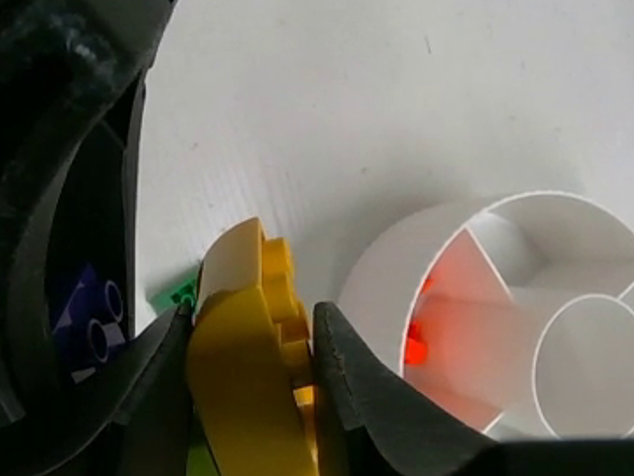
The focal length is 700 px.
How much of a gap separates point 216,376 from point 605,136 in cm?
37.7

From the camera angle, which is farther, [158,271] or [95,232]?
[158,271]

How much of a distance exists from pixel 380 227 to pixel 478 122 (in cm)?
8.8

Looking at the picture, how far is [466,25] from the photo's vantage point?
1.314 ft

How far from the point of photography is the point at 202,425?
13.4 cm

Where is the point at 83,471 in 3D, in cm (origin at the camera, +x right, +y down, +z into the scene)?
(-2.3, 2.3, 6.7)

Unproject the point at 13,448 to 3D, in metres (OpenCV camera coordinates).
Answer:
(-0.033, 0.023, 0.074)

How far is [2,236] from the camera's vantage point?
79 millimetres

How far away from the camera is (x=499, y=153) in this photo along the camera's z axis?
408 millimetres

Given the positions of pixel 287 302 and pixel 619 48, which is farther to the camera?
pixel 619 48

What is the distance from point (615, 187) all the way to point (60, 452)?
1.406ft

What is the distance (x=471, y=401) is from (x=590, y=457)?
0.931 ft

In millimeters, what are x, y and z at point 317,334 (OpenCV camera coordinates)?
(0, 17, 126)

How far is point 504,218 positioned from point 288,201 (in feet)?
0.389

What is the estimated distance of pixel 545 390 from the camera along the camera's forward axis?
0.310 meters

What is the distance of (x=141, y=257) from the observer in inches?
12.90

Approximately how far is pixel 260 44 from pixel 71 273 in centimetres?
23.1

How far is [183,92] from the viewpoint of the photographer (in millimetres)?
337

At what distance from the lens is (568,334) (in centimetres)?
30.9

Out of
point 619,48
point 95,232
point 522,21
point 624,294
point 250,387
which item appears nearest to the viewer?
point 250,387

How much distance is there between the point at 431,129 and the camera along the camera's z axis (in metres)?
0.390

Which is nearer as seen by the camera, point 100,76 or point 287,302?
point 100,76

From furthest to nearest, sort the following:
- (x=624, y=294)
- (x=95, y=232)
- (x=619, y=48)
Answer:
(x=619, y=48) > (x=624, y=294) > (x=95, y=232)
